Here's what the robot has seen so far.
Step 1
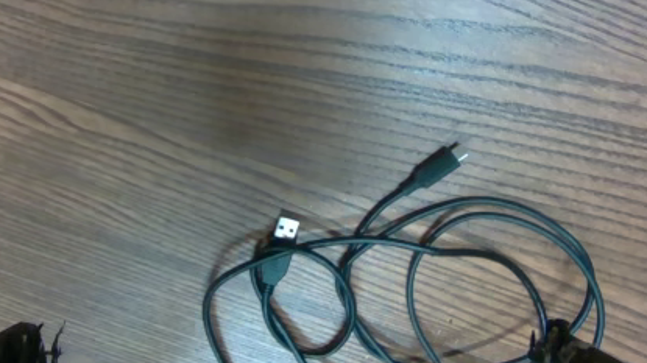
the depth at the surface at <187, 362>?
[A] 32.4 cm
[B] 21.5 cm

[A]

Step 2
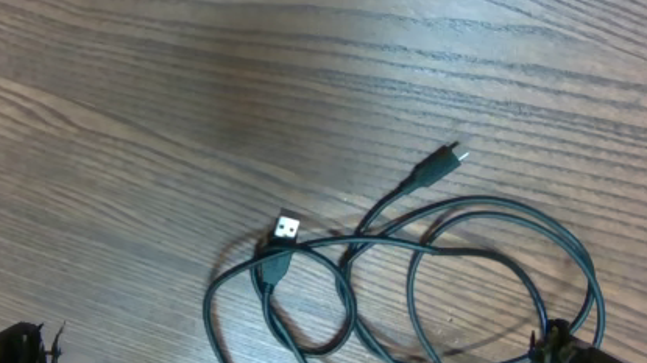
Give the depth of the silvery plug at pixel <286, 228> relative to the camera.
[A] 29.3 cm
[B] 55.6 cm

[A]

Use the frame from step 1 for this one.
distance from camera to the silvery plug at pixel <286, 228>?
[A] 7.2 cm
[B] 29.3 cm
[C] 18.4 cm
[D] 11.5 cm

[B]

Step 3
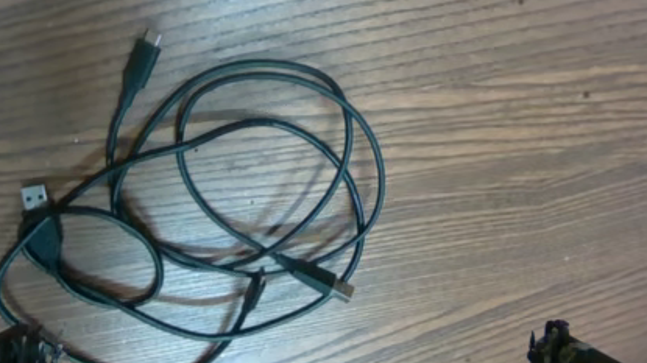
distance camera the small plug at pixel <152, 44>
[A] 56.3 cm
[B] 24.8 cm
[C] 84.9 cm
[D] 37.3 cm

[B]

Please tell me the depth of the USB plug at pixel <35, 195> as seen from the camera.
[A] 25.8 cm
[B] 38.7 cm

[A]

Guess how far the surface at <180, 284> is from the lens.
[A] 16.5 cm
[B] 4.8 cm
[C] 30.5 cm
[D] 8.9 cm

[C]

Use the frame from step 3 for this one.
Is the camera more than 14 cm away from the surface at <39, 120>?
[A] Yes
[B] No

[A]

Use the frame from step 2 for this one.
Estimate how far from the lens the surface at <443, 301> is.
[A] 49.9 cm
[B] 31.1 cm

[B]

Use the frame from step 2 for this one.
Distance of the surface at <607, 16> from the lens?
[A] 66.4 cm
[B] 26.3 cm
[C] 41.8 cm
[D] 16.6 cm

[B]

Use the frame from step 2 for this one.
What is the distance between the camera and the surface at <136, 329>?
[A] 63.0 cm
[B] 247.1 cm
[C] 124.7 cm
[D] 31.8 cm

[D]

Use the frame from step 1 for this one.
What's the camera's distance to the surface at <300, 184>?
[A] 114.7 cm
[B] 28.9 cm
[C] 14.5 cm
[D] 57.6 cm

[B]

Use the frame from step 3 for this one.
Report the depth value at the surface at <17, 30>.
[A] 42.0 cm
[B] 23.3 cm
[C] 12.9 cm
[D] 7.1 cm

[B]

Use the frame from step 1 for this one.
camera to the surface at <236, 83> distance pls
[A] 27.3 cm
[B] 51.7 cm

[A]

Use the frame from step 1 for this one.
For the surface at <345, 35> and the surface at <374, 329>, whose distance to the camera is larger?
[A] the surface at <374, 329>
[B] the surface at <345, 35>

[A]

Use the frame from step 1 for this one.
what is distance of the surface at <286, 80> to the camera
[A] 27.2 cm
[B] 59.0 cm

[A]

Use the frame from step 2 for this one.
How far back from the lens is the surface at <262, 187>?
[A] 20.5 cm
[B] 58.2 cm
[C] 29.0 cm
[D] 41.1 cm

[C]

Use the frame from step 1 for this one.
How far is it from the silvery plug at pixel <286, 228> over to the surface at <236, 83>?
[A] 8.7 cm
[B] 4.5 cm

[A]

